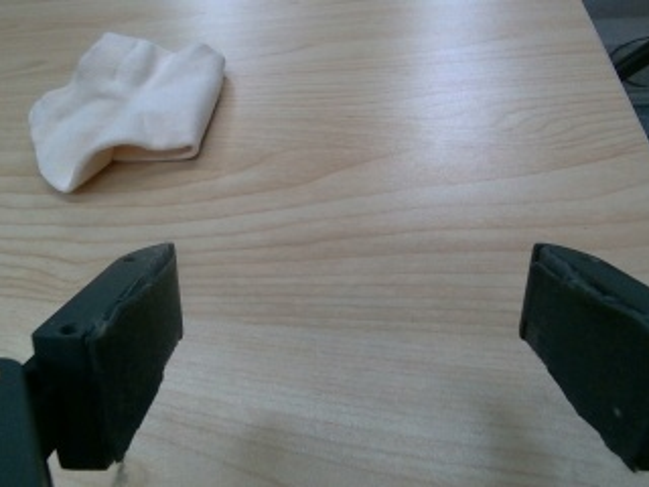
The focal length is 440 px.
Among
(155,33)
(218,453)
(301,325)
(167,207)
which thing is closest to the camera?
(218,453)

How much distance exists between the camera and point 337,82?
0.744ft

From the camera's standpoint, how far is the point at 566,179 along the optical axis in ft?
0.54

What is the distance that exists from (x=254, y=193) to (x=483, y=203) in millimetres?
88

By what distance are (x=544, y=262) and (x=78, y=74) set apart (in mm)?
234

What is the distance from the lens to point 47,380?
2.49 inches

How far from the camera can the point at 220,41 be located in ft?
0.90

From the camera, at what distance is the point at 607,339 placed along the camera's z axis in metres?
0.07

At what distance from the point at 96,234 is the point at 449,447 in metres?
0.15

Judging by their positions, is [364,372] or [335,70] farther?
[335,70]

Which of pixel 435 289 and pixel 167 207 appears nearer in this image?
pixel 435 289

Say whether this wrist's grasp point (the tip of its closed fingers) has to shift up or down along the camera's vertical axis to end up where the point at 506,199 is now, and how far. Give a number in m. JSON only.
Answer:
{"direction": "up", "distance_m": 0.022}

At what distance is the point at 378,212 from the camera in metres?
0.17

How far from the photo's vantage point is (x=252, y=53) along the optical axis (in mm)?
258

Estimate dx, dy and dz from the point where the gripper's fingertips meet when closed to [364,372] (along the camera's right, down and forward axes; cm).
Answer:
(0.5, 3.0, 1.4)

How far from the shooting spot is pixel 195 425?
0.399 feet

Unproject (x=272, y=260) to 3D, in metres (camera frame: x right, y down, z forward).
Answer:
(-0.018, 0.006, 0.156)

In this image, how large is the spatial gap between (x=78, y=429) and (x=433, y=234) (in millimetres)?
121

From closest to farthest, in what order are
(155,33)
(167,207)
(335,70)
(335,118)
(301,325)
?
1. (301,325)
2. (167,207)
3. (335,118)
4. (335,70)
5. (155,33)

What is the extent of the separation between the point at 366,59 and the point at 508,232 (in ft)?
0.44

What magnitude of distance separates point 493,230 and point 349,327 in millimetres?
61

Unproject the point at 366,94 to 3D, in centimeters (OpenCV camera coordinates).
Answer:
(2.0, -7.3, 21.6)

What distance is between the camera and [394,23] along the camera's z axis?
260 mm

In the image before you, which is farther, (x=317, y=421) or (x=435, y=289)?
(x=435, y=289)

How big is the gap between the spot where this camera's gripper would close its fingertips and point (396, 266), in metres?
0.04

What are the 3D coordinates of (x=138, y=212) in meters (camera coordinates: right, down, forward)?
(-0.077, -0.013, 0.182)

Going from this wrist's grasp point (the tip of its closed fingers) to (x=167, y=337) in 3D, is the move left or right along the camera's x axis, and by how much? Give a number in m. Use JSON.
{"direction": "left", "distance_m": 0.038}
